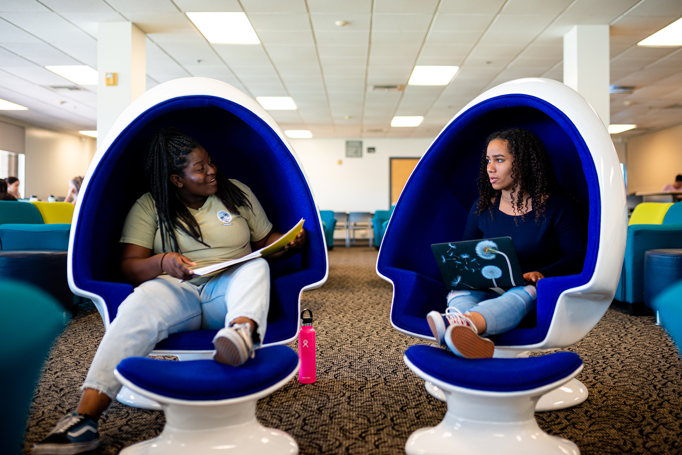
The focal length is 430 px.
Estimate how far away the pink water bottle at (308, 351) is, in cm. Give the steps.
Edge pixels: (306, 309), (307, 384)
True size ≈ 32.1 cm
Size in pixels = √((307 - 306)² + (384 - 309)²) = 75 px
Depth = focal length · true size / size in pixels = 430 · 32.1 / 75 = 184.0 cm
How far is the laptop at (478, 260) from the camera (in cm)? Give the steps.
Edge pixels: (438, 267), (518, 259)
True size ≈ 27.4 cm
Size in pixels = √((518 - 438)² + (267 - 259)²) = 80 px
Depth = focal length · true size / size in pixels = 430 · 27.4 / 80 = 147.3 cm
